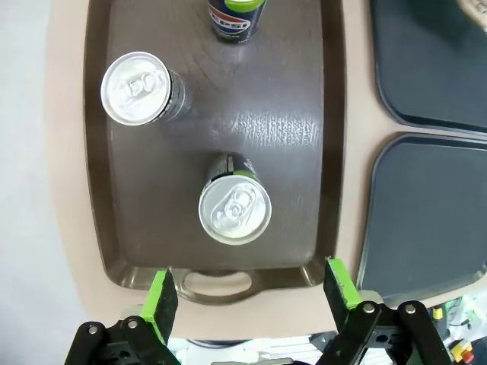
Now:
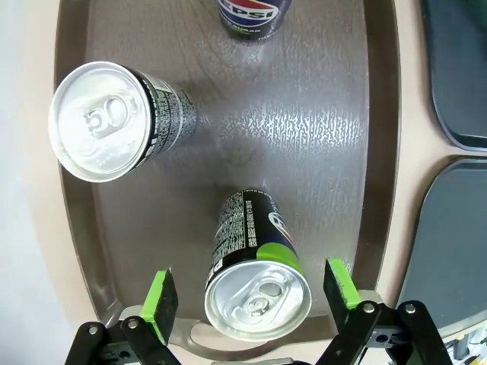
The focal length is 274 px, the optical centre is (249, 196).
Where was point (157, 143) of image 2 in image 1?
[171, 104]
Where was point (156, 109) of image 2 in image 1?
[172, 82]
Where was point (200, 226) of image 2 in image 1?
[193, 184]
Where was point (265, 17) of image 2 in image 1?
[241, 27]
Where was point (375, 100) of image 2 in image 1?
[328, 87]
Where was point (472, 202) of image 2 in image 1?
[422, 172]
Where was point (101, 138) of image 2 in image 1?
[137, 98]
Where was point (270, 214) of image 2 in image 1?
[245, 163]
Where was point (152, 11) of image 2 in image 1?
[160, 20]
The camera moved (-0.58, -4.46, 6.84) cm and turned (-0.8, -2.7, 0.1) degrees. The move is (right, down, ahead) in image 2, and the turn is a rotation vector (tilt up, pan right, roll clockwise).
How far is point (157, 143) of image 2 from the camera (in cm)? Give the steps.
Match in image 1: (171, 104)
Lens distortion: too large to triangulate
Depth ~ 11.8 cm
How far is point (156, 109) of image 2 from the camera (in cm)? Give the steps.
Match in image 1: (172, 82)
Lens distortion: too large to triangulate
Depth ~ 10.7 cm
